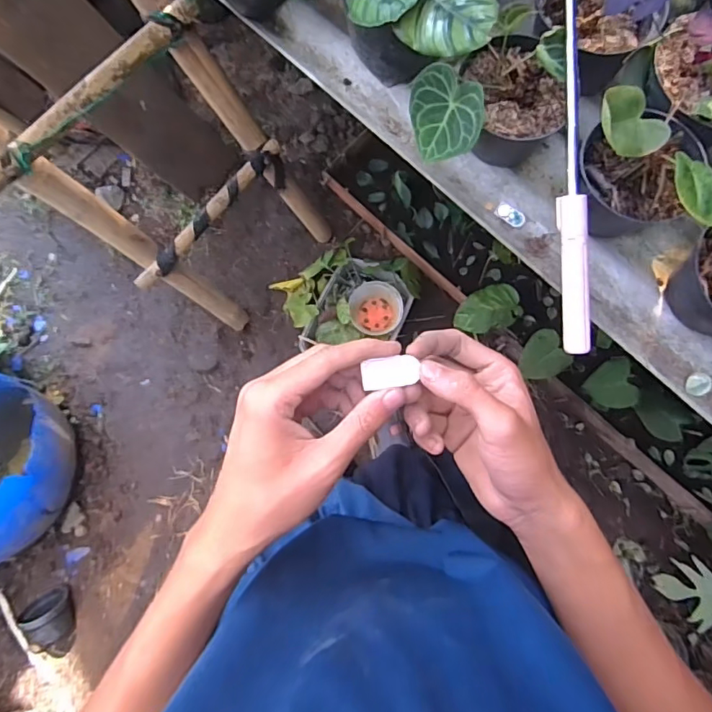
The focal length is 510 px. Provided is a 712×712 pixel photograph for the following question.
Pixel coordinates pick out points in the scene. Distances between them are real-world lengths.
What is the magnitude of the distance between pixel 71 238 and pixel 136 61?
41.94 inches

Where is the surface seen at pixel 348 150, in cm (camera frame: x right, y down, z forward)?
(-1.9, -61.8, 146.0)

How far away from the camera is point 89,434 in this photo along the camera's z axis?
1.611 m

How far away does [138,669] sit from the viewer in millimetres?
317

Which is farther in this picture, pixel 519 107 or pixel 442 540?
pixel 519 107

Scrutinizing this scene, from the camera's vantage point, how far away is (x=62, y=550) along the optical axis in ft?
5.106

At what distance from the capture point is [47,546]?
5.156 ft

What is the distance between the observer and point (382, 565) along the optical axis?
375mm

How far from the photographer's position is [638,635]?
0.340 meters

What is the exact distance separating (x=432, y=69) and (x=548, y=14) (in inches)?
8.09

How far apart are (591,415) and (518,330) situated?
0.286 metres

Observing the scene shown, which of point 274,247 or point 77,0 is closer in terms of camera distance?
point 77,0

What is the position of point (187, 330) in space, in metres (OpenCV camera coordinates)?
(-0.489, -0.089, 1.557)

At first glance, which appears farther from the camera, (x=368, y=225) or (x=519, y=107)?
(x=368, y=225)

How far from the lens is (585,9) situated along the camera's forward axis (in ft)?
1.750

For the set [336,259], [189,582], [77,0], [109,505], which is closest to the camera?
[189,582]

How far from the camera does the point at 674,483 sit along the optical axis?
1.326 m

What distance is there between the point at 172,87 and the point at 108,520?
118.7cm

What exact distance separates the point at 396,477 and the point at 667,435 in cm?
104.8

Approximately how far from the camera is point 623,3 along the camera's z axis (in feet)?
1.348

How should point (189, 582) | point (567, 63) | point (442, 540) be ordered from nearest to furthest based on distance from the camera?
point (189, 582) → point (442, 540) → point (567, 63)

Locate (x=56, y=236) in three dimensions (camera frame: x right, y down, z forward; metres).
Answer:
(-0.947, -0.394, 1.675)

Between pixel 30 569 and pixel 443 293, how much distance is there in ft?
4.489
